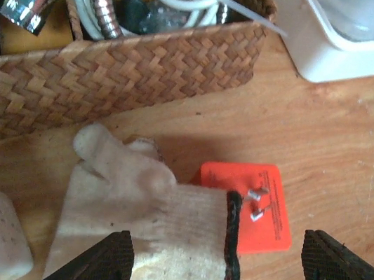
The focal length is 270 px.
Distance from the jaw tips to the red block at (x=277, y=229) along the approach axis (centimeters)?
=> About 6.8 cm.
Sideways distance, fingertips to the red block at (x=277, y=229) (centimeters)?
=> Right: 4.0 cm.
